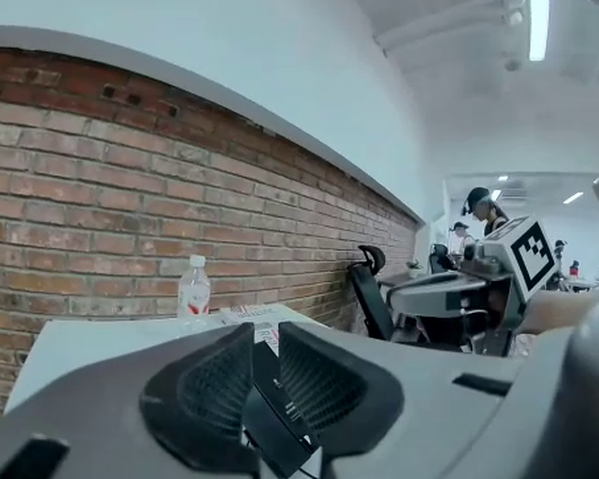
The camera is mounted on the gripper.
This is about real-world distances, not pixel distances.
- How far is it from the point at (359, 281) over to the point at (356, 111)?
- 87.7 cm
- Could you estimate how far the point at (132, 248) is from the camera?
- 42.1 cm
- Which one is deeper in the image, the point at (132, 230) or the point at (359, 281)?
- the point at (359, 281)
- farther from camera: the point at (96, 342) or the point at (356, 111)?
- the point at (356, 111)
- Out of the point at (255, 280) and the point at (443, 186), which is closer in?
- the point at (255, 280)
